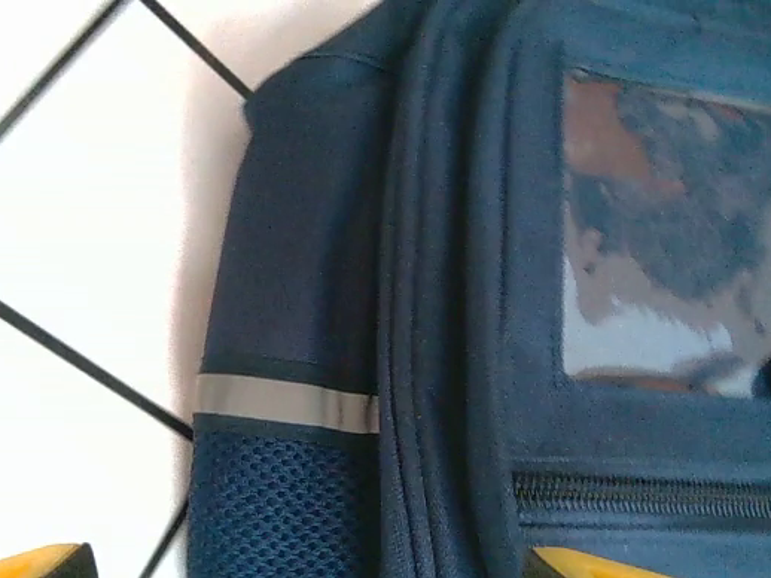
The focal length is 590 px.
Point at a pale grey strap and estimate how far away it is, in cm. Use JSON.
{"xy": [237, 395], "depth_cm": 15.1}
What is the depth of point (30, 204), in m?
0.157
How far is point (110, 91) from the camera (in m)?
0.169
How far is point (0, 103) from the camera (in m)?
0.155
